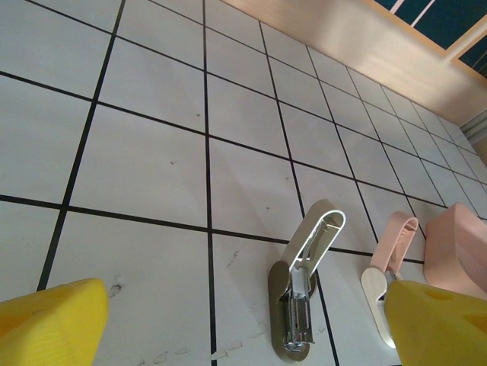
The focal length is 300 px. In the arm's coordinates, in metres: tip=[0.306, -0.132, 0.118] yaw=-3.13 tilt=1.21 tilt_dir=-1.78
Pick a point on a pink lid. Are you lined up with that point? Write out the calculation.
Pink lid: at (389, 259)
Where the gripper would land, going straight down: (148, 354)
Gap right in the image ≈ 0.195 m
Gap up in the image ≈ 0.089 m
Image right, in the arm's axes = (cos(yaw), sin(yaw)) = (cos(-3.13), sin(-3.13)) = (-1.000, -0.012)
Image up, in the arm's axes = (-sin(yaw), cos(yaw)) = (0.012, -1.000)
Move = gap right × image right + gap up × image up = 0.195 × (-1.000, -0.012) + 0.089 × (0.012, -1.000) = (-0.194, -0.091) m
Target = tip + move = (0.306, -0.132) + (-0.194, -0.091) = (0.112, -0.223) m
Length of the move = √((-0.194)² + (-0.091)²) = 0.214 m
Lined up (within 0.02 m)? 0.214 ≥ 0.02, so no
